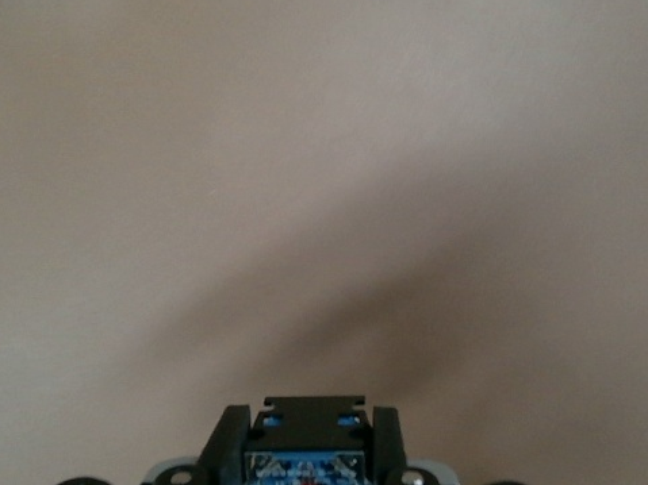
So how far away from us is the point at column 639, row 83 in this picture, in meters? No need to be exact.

0.34 meters or so.

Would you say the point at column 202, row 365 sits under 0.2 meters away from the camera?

nope

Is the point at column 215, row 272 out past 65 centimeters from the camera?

nope

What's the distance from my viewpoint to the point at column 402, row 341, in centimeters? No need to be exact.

Maybe 40 centimeters.

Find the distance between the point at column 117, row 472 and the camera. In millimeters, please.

Around 462 millimeters.

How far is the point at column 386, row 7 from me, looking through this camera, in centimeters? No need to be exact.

36 centimeters.

